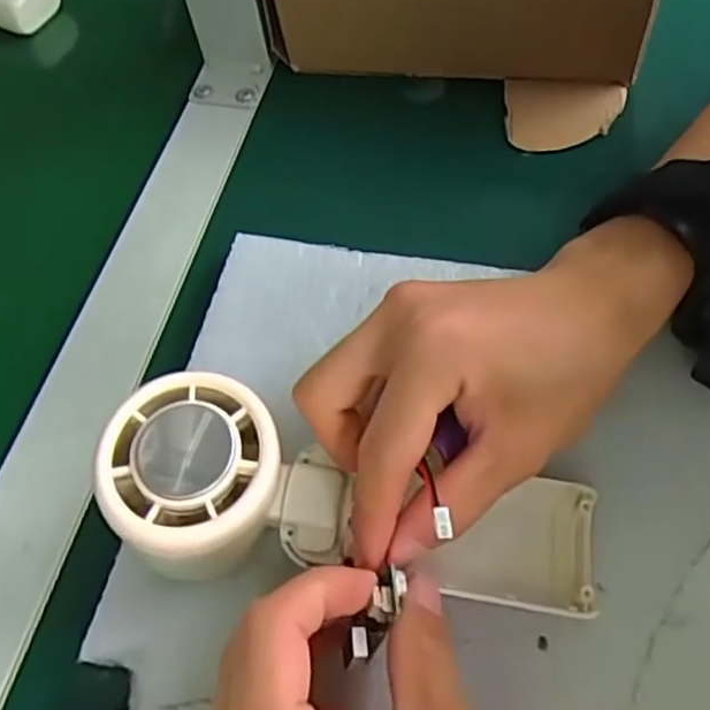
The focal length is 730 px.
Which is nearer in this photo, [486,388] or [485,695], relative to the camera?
[486,388]

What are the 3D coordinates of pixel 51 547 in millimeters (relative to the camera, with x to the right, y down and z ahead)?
(-115, 71, 299)

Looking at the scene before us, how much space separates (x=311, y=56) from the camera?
1.277ft

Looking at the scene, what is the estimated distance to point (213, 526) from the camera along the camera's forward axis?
228 millimetres

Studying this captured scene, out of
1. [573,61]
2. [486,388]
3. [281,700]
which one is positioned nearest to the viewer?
[281,700]

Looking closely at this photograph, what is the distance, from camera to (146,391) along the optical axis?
0.244 m

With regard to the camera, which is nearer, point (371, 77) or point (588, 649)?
point (588, 649)

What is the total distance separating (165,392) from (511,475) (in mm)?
115

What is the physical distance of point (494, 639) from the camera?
259 millimetres

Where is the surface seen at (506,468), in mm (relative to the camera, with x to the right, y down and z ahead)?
(48, 35, 235)

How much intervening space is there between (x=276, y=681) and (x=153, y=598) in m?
0.093

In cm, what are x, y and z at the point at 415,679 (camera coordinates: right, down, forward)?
(1.7, 8.5, 21.1)

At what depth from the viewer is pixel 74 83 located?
475 millimetres

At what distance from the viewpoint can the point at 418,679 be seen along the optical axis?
0.210 m

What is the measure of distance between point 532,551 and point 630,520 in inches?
1.57

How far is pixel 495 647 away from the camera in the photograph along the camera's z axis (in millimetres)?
258

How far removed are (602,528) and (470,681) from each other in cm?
6.9

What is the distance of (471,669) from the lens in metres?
0.255

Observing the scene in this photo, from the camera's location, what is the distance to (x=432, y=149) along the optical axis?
1.216 feet

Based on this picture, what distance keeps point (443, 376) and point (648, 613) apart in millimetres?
114

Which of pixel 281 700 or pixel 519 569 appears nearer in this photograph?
pixel 281 700

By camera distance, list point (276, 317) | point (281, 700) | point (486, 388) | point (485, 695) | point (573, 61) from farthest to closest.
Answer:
point (573, 61), point (276, 317), point (485, 695), point (486, 388), point (281, 700)

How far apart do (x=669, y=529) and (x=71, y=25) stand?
0.455 meters
